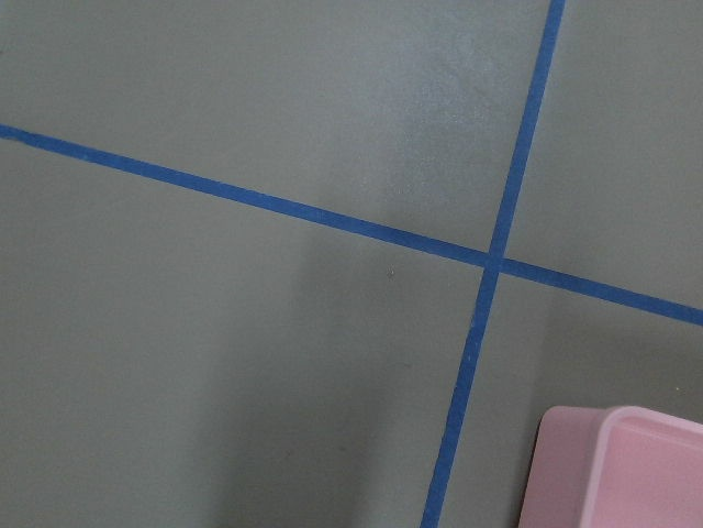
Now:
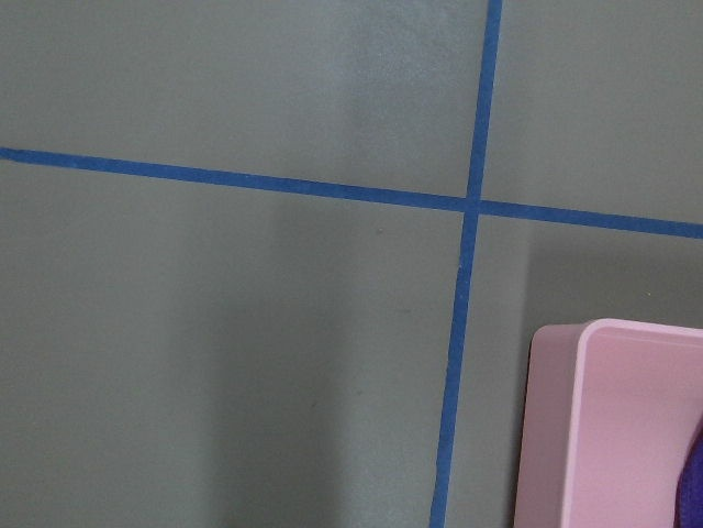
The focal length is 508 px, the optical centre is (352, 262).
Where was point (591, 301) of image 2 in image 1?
[611, 387]
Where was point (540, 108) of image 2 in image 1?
[579, 172]
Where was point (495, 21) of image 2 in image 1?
[542, 78]
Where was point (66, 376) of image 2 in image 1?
[29, 378]
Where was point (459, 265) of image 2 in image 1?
[471, 324]
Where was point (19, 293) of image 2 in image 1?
[0, 280]
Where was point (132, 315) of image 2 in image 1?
[112, 322]
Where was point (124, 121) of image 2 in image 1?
[145, 121]
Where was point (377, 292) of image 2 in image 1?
[378, 339]
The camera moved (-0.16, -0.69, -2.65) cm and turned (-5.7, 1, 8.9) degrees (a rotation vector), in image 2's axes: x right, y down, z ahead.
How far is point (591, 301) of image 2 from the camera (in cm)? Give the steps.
Same point in image 1: (611, 387)
Lens distortion: small
Without the rotation = (611, 387) rotated by (5.7, -1, -8.9) degrees = (608, 294)
Parallax in x = 608 − 591 = 17 px
Pixels from centre = 608 − 352 = 256 px
Depth = (focal length × move right − pixels from centre × move ahead) ÷ parallax = (508 × (-0.16) − 256 × (-2.65)) ÷ 17 = (-81.28 − (-678.4)) ÷ 17 = 597.12 ÷ 17 = 35.1 cm
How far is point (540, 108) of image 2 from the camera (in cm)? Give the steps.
Same point in image 1: (579, 172)
Lens distortion: small
Without the rotation = (579, 172) rotated by (5.7, -1, -8.9) degrees = (553, 85)
Parallax in y = 85 − 108 = -23 px
Pixels from centre = 85 − 262 = -177 px
Depth = (focal length × move down − pixels from centre × move ahead) ÷ parallax = (508 × (-0.69) − (-177) × (-2.65)) ÷ (-23) = (-350.52 − 469.05) ÷ (-23) = -819.57 ÷ (-23) = 35.6 cm
